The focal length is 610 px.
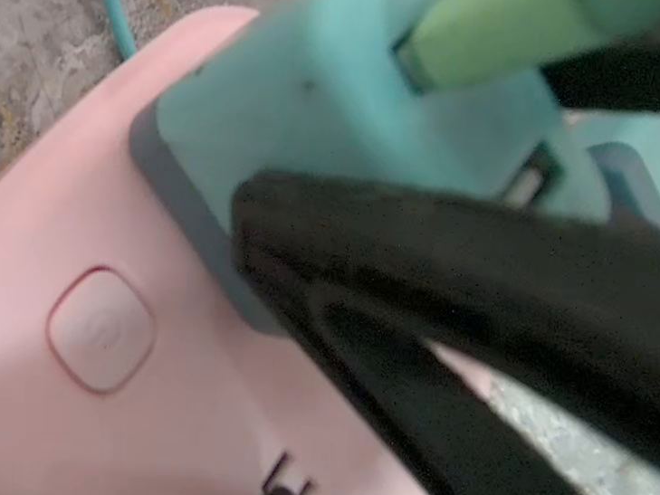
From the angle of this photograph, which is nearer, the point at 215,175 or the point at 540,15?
the point at 540,15

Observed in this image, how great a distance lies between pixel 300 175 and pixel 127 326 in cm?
3.6

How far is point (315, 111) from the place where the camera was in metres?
0.064

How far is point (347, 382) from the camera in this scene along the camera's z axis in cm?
7.7

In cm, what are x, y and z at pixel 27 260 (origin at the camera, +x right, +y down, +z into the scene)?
(-4.2, 0.2, 7.9)

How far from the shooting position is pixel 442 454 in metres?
0.073

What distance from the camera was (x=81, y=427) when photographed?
3.26 inches

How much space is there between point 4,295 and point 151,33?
8.0 cm

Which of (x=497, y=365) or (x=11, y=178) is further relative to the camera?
(x=11, y=178)

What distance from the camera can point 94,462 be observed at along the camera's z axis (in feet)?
0.276

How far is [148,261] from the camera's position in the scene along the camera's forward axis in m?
0.089

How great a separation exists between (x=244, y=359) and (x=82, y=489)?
0.030m

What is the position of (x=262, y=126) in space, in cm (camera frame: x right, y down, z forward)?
(-0.8, -1.3, 6.9)

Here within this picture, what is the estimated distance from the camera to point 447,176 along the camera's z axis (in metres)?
0.067

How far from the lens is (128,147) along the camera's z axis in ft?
0.289

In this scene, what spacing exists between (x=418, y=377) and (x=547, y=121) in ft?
0.097

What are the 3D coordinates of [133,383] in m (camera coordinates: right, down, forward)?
(-0.028, 0.019, 0.088)

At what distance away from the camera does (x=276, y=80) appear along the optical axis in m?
0.064

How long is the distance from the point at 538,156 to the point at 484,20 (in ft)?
0.078

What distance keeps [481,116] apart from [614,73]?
16mm

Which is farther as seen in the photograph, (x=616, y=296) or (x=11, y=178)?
(x=11, y=178)
